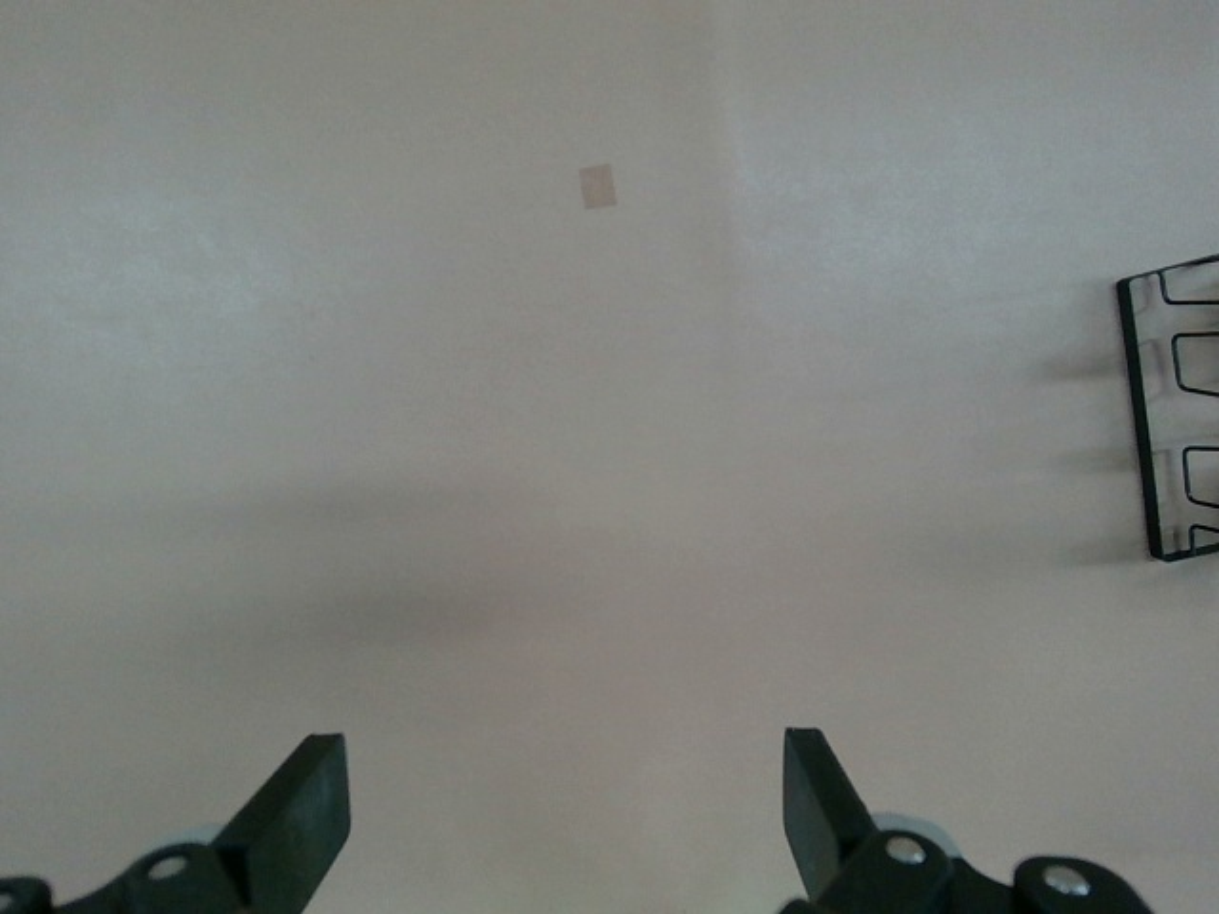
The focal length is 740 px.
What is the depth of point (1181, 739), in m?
0.61
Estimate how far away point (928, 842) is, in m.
0.10
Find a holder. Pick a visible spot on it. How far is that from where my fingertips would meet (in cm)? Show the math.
Where the fingertips would meet: at (569, 744), depth ≈ 16.4 cm
Holder: at (1172, 410), depth ≈ 56.8 cm
Forward = object depth − fingertip depth = 56.8 − 16.4 = 40.4 cm
Right of the fingertips ≈ 44.2 cm
Down from the fingertips ≈ -10.5 cm
Distance = √(forward² + right² + down²) = √(40.4² + 44.2² + (-10.5)²) = 60.8 cm
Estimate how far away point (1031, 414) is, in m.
0.57
